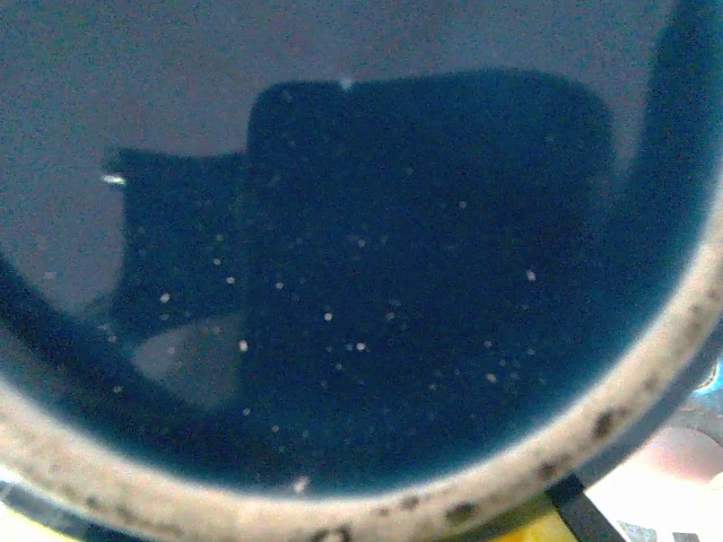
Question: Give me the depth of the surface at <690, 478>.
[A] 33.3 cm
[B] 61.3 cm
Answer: A

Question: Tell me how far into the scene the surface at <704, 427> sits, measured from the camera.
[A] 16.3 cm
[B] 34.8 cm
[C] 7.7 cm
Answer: B

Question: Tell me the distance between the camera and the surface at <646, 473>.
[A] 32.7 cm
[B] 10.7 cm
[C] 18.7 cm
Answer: A

